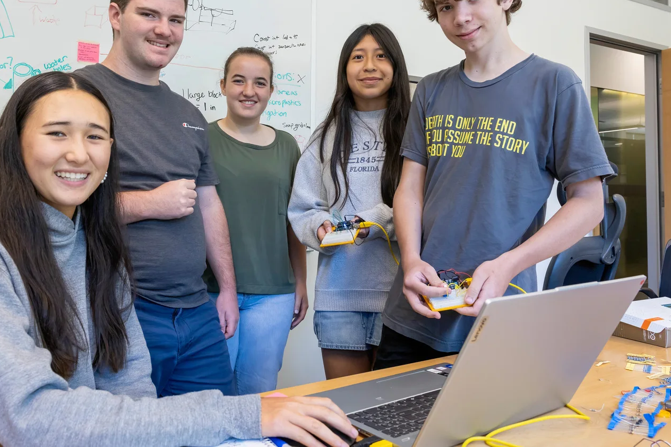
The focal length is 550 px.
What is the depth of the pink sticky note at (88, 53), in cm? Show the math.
Edge pixels: (77, 52), (99, 52)
True size ~ 9.4 cm
Apparent size = 99 - 77 = 22 px
Depth = focal length * true size / apparent size = 550 * 9.4 / 22 = 235.0 cm
